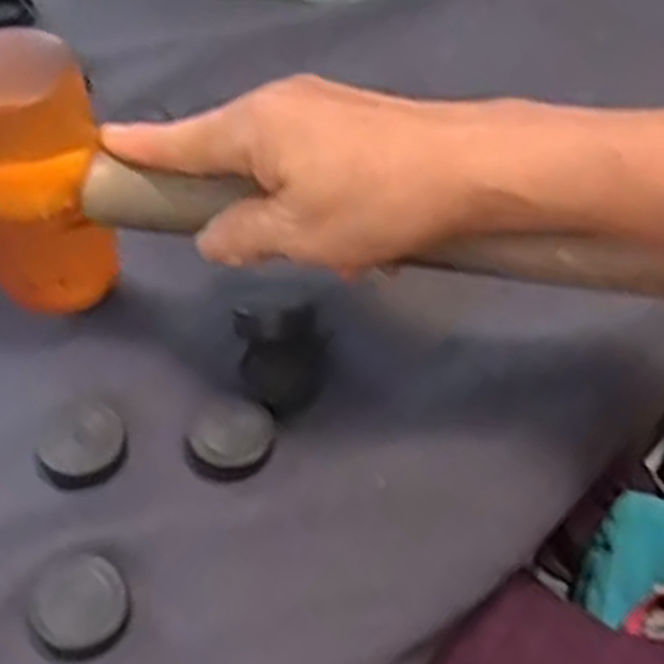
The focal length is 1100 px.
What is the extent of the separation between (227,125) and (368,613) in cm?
17.9

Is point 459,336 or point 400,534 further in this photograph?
point 459,336

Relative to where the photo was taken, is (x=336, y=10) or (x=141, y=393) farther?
(x=336, y=10)

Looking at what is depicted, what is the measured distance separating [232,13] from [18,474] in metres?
0.29

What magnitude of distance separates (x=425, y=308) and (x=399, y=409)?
0.179 ft

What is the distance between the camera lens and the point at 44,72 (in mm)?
401

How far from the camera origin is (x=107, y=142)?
0.42 meters

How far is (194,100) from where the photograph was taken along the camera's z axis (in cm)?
55.0

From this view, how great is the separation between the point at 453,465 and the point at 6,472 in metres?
0.17

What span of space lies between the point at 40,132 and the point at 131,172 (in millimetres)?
35

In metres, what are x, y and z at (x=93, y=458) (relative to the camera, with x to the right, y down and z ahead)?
(-0.091, 0.048, 0.424)

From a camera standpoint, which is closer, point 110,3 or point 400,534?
point 400,534

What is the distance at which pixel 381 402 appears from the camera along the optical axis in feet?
1.45

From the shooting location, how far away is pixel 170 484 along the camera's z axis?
417 millimetres

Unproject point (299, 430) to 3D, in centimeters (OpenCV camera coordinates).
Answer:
(-1.2, 3.8, 43.1)

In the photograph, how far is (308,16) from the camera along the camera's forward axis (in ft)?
1.98

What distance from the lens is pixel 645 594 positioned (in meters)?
0.77

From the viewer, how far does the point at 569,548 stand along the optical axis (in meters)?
0.83

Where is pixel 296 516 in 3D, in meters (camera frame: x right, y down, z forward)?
(-0.013, 0.068, 0.412)

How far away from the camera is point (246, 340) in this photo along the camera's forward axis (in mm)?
453

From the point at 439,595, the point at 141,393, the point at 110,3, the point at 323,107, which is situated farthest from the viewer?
the point at 110,3

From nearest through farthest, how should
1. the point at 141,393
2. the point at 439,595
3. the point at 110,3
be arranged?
1. the point at 439,595
2. the point at 141,393
3. the point at 110,3

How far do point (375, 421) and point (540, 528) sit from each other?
0.07 m
